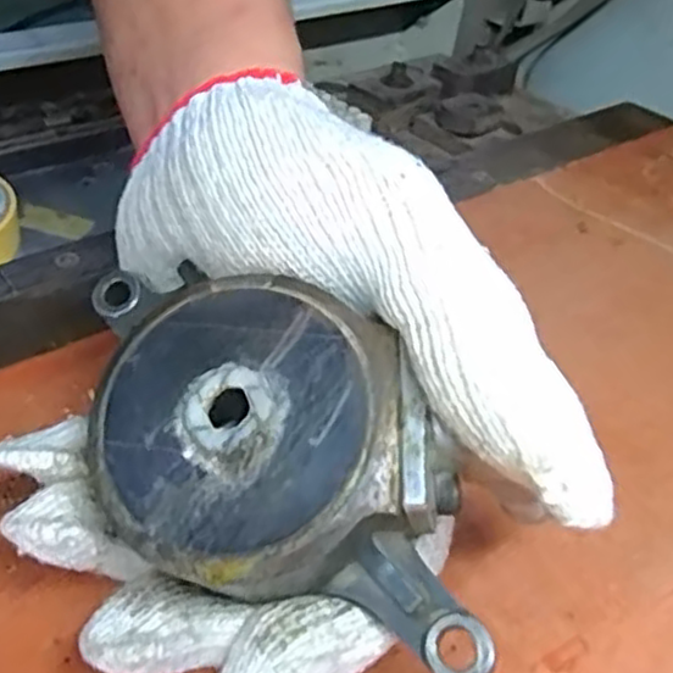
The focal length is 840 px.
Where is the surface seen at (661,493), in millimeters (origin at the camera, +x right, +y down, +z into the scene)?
(96, 46, 266)

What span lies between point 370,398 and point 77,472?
7.3 centimetres

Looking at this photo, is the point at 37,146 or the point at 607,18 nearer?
the point at 37,146

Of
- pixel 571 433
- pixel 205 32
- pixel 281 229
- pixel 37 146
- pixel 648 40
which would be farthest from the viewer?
pixel 648 40

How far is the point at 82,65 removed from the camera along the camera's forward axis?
0.49 meters

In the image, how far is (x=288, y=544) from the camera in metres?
0.17

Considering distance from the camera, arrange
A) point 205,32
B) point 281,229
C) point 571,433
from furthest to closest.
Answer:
point 205,32 → point 281,229 → point 571,433

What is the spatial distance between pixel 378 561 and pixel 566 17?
0.72 m

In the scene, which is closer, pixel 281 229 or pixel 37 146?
pixel 281 229

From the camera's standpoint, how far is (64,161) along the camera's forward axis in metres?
0.45

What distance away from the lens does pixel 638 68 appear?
0.76m

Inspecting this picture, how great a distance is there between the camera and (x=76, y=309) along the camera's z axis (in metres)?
0.32

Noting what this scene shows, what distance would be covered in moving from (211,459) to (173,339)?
2.9cm

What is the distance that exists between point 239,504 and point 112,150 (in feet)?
1.10

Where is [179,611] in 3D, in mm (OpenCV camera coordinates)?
(-34, 59, 182)

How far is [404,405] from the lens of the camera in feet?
0.57

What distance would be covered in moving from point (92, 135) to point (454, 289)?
33.8 centimetres

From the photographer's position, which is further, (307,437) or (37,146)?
(37,146)

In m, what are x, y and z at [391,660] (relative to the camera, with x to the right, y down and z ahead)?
(0.013, 0.078, 0.211)

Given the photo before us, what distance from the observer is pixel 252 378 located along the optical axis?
17.5cm

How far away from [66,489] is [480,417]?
3.77 inches

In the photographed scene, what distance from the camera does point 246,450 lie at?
0.17 metres

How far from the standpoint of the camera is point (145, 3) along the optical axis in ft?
0.81
